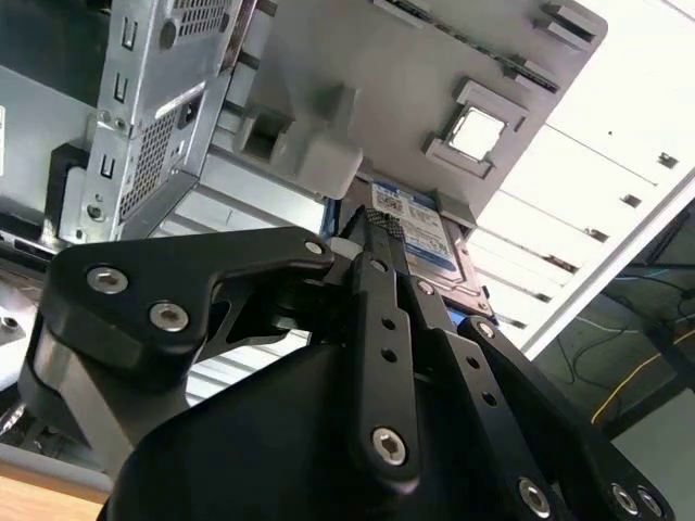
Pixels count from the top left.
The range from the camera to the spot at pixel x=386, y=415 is 6.8 cm.
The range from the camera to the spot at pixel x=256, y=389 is 7.2 cm.
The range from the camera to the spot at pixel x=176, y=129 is 30.2 cm.
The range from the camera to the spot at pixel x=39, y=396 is 7.9 cm.
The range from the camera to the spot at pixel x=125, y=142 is 18.7 cm.
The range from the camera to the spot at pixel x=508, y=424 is 7.8 cm.
